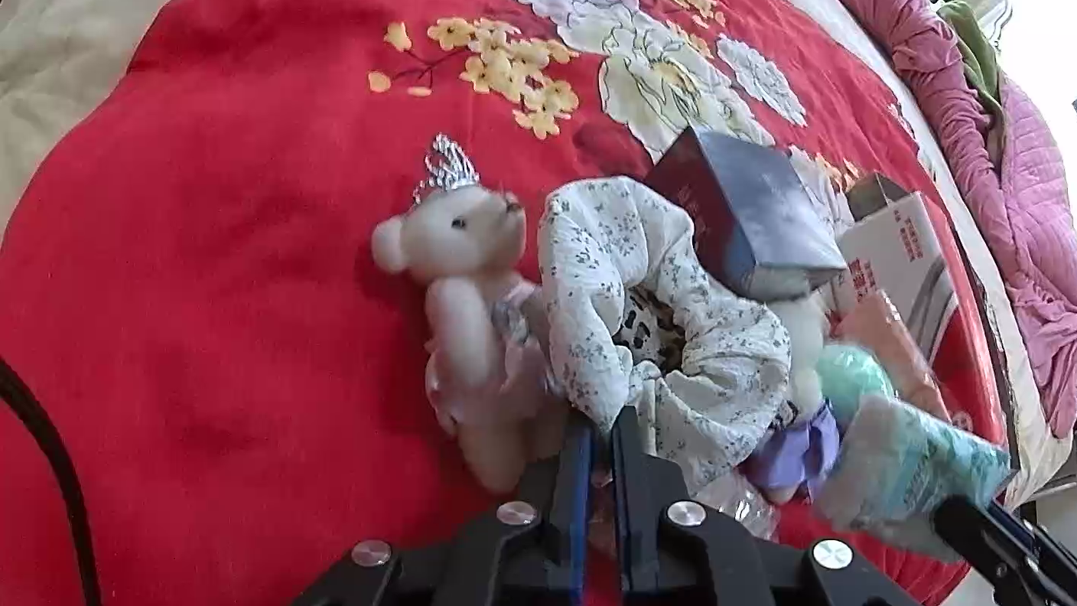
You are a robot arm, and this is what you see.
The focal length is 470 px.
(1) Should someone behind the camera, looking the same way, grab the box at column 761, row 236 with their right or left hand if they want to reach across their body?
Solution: Left
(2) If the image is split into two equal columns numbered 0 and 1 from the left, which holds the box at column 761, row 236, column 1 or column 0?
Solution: Column 1
